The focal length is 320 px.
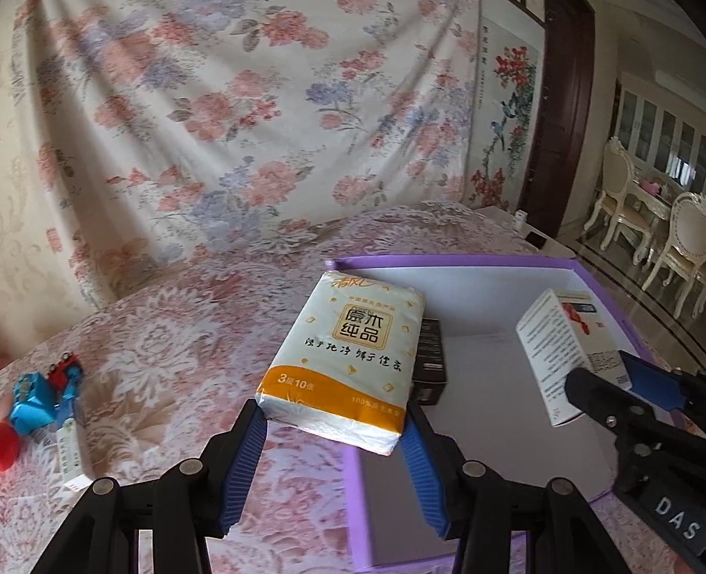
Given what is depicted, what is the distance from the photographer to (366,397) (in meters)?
0.099

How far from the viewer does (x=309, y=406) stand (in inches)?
3.75

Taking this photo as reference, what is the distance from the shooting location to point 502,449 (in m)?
0.247

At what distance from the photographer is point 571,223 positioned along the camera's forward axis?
239.8 centimetres

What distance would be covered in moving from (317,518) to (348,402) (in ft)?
0.599

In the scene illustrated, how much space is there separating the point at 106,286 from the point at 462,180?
1.128 m

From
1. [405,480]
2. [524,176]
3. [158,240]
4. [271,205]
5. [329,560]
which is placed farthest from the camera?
[524,176]

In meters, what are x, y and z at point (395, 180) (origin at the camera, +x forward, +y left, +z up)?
(0.904, -0.128, 0.320)

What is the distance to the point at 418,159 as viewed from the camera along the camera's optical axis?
907mm

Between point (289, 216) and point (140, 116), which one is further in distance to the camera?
point (289, 216)

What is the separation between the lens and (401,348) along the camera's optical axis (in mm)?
115

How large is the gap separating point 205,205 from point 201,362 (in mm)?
427

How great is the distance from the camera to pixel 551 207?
204.1 cm

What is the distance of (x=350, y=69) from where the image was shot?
24.83 inches

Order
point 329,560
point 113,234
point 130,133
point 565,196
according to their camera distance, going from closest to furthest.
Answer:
1. point 329,560
2. point 130,133
3. point 113,234
4. point 565,196

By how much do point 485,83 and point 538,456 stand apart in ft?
4.004

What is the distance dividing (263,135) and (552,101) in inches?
79.14

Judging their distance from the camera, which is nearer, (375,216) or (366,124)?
(375,216)

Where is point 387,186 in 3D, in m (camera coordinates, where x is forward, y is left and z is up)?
(0.899, -0.104, 0.298)

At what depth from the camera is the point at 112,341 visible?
34.4cm

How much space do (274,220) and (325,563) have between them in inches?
28.08

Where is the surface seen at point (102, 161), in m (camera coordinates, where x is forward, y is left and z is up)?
(0.433, 0.473, 0.266)

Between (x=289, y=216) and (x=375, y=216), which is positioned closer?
(x=375, y=216)
